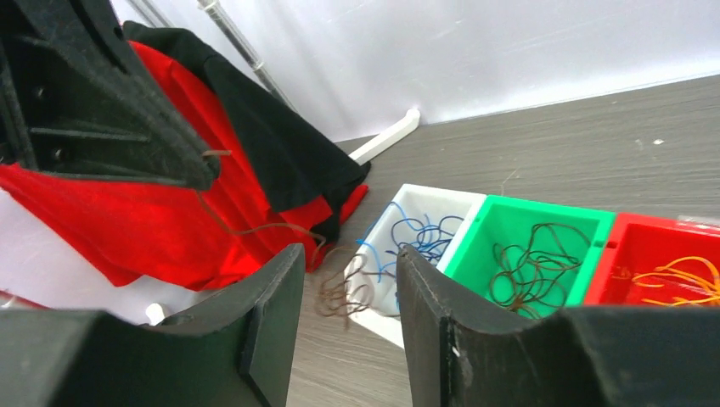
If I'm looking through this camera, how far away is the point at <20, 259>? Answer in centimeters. 59.3 cm
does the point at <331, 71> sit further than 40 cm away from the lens yep
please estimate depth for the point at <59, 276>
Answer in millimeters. 632 mm
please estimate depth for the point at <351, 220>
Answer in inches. 24.5 in
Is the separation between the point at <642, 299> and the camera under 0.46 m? yep
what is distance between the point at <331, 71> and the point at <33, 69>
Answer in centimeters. 60.1 cm
